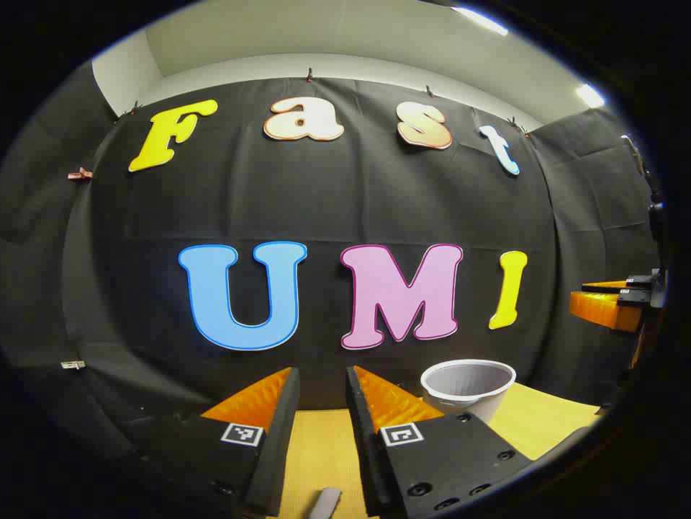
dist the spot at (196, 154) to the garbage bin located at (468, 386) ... 42.7 inches.
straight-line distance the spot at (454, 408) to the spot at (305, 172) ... 28.4 inches.
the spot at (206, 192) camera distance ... 20.2 inches.
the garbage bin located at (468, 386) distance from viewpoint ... 18.6 inches.
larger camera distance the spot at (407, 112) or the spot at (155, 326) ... The spot at (407, 112).
